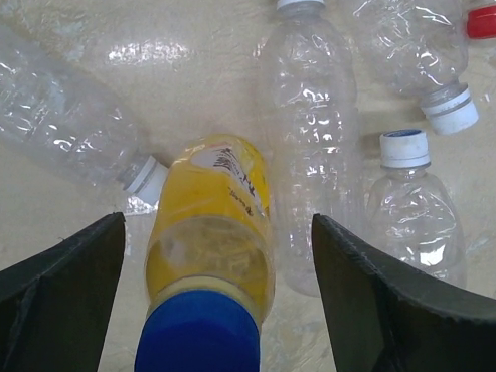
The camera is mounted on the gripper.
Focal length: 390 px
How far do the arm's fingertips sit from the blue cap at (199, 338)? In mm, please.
64

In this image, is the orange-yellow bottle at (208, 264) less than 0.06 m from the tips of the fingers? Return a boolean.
True

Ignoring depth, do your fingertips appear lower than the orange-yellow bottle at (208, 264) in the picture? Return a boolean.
False

